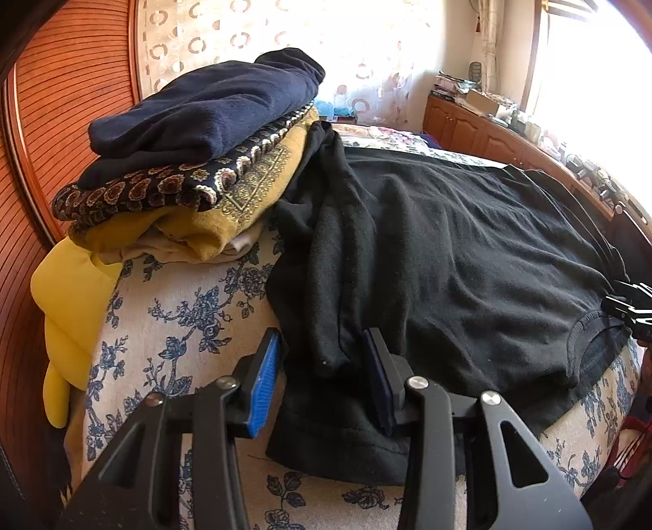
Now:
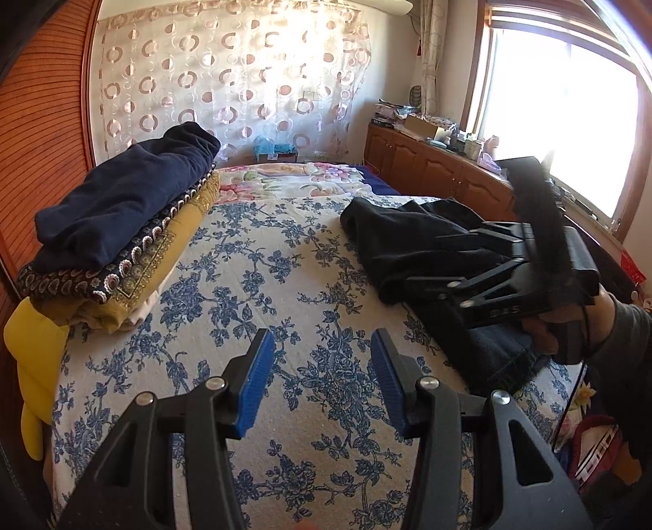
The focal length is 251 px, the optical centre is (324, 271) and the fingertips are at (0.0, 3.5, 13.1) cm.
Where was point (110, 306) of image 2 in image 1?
[213, 218]
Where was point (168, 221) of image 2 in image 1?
[284, 133]
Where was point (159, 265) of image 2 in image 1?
[277, 180]
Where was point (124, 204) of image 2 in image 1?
[239, 95]
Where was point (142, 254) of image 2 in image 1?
[258, 160]
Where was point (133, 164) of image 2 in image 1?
[236, 69]
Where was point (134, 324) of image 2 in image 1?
[237, 252]
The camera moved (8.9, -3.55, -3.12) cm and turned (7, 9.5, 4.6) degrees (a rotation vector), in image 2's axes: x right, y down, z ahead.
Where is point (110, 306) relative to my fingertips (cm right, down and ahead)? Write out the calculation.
Same point in image 1: (213, 218)
Lens distortion: too large to triangulate
Estimated depth ≈ 14.1 cm
Right of the camera ≈ -16.6 cm
Down from the camera ≈ 2.7 cm
Offset = (right, down, depth) - fingertips = (-16.6, 2.7, 14.1) - (0.0, 3.5, 13.1) = (-16.6, -0.8, 1.0) cm
If I closed now, would that point be between the fingertips? no
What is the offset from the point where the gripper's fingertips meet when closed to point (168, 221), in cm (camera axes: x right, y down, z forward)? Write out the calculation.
Same point in image 1: (284, 133)
Lens distortion: too large to triangulate
Estimated depth ≈ 21.8 cm
Right of the camera ≈ -16.0 cm
Down from the camera ≈ -5.1 cm
Offset = (right, down, depth) - fingertips = (-16.0, -5.1, 21.8) - (0.0, 3.5, 13.1) = (-16.0, -8.6, 8.7) cm
If I closed now, would that point be between the fingertips? no
